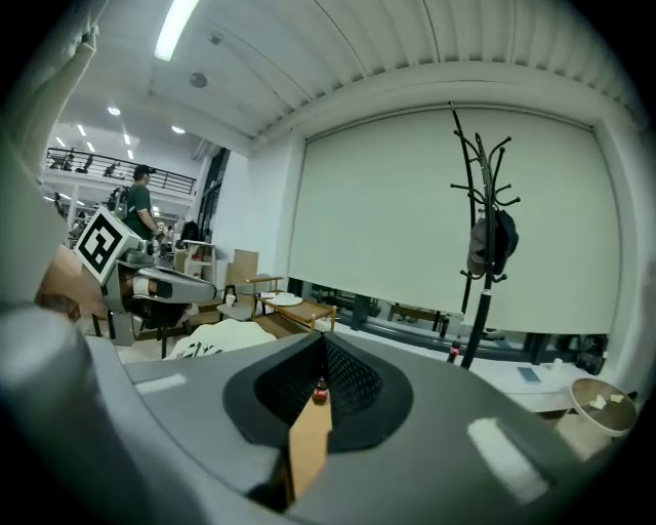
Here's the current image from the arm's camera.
**Please report the distance between the lens and the small red bottle at pixel (320,390).
[A] 1.6ft
[B] 0.7ft**
[A]

**Please report the distance between the lens and the point at (285,236).
[A] 1.4ft
[B] 5.8ft
[C] 2.2ft
[D] 3.6ft**
[B]

**Please report the distance between the lens and the point at (332,183).
[A] 19.1ft
[B] 2.6ft
[C] 5.1ft
[D] 9.9ft**
[C]

**Please report the distance between the lens and the point at (281,261).
[A] 2.8ft
[B] 5.7ft**
[B]

**Please report the distance between the lens and the point at (388,130).
[A] 4.0ft
[B] 6.2ft**
[A]

**Please report the distance between the lens and the point at (440,254).
[A] 1.9ft
[B] 5.5ft
[C] 3.2ft**
[C]

**Estimate how far from the lens the point at (414,339) is.
[A] 7.2ft
[B] 3.6ft
[C] 0.9ft
[D] 1.9ft**
[B]

